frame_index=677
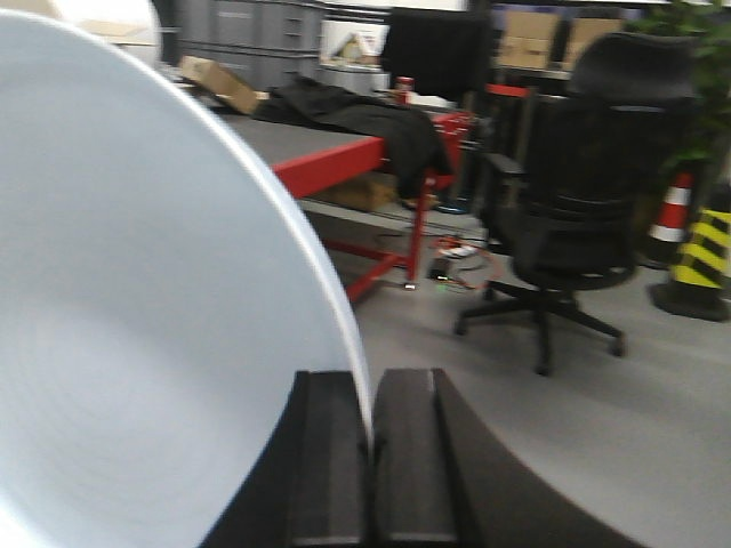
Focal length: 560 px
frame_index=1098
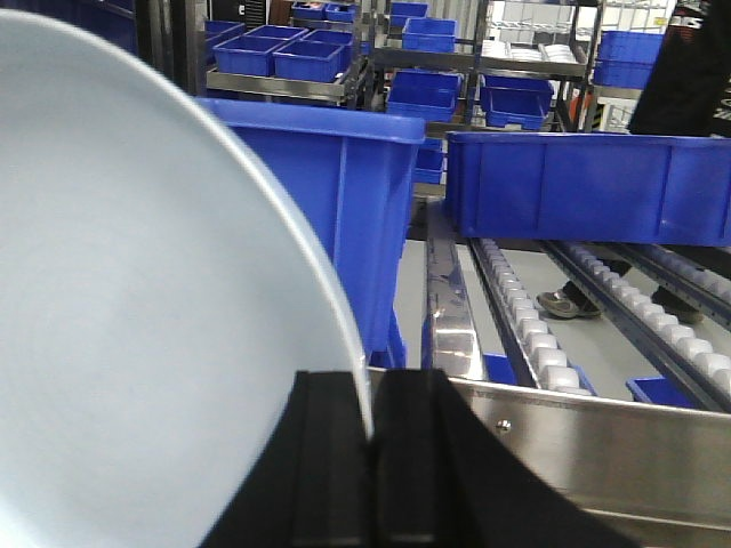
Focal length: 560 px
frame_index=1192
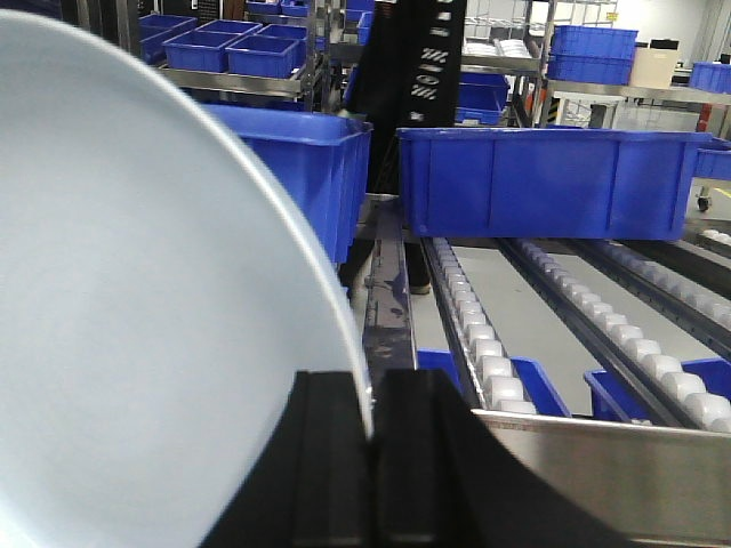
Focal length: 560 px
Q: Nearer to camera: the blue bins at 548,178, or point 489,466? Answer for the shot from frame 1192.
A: point 489,466
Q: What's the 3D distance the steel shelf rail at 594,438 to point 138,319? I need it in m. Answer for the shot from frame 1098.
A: 0.280
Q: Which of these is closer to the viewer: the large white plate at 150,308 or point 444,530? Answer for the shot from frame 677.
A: point 444,530
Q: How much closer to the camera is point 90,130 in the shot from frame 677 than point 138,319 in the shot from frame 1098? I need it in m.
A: 0.028
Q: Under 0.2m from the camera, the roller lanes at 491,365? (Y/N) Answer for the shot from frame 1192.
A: N
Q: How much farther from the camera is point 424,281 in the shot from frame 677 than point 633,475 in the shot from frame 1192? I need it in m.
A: 2.362
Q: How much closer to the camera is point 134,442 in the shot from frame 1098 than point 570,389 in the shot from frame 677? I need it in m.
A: 1.757
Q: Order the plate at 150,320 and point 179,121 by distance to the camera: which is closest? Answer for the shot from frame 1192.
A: point 179,121
